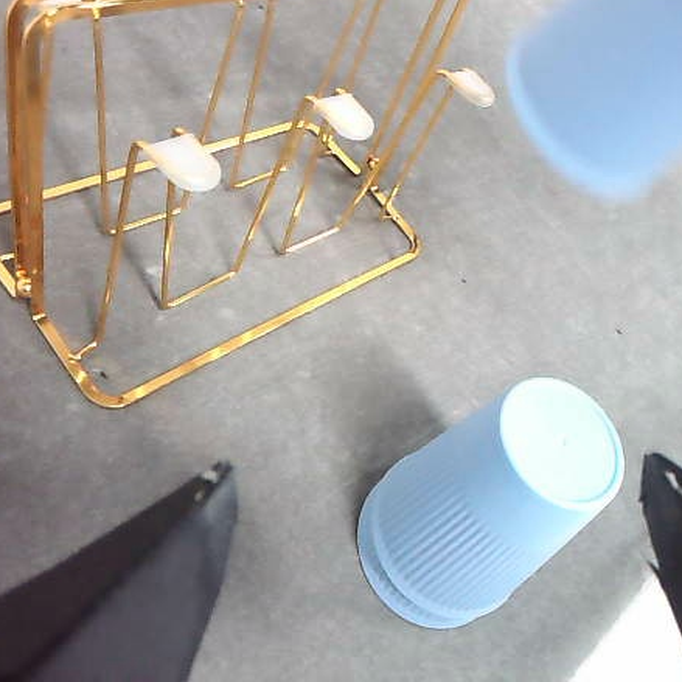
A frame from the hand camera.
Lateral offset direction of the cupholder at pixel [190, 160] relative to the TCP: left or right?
Left

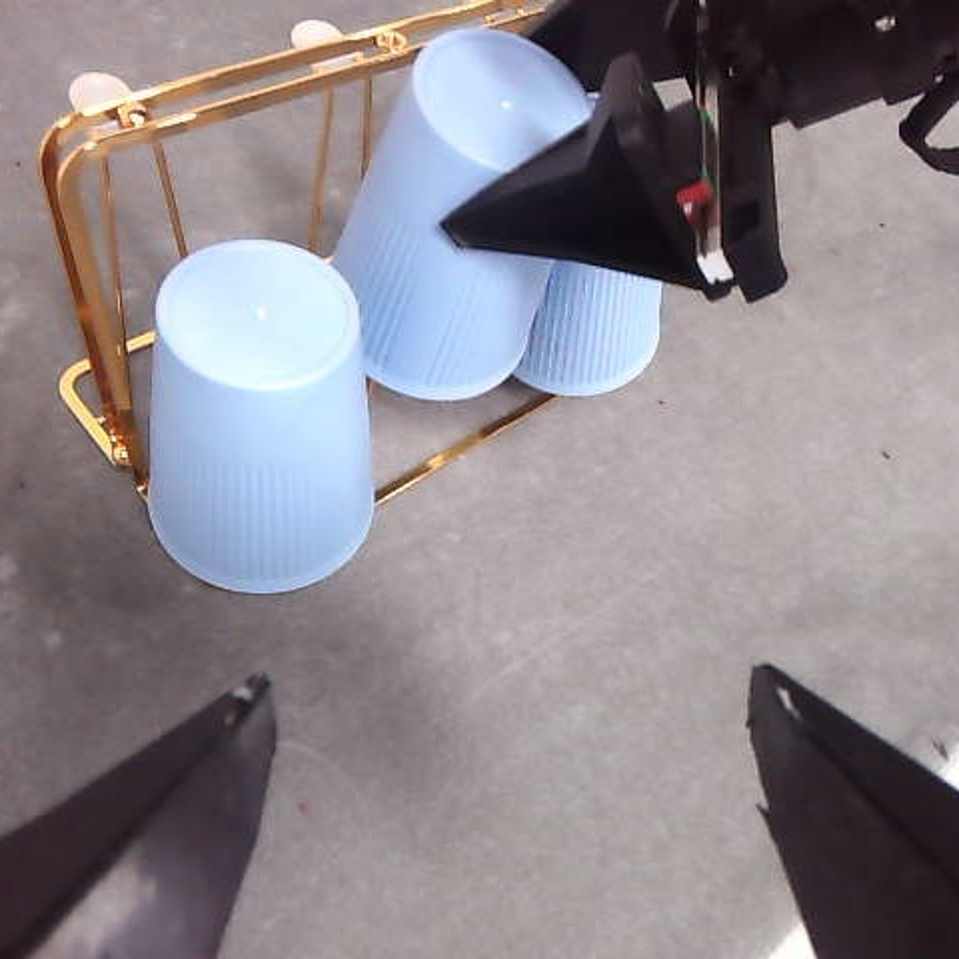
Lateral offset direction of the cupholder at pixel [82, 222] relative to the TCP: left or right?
Left

